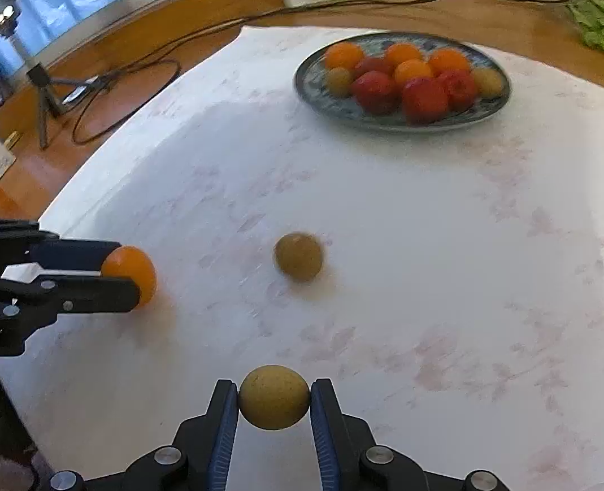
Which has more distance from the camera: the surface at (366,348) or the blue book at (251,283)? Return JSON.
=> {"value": null}
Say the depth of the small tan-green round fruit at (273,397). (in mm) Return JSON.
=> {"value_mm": 107}
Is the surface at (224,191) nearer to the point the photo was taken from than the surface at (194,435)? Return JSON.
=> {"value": false}
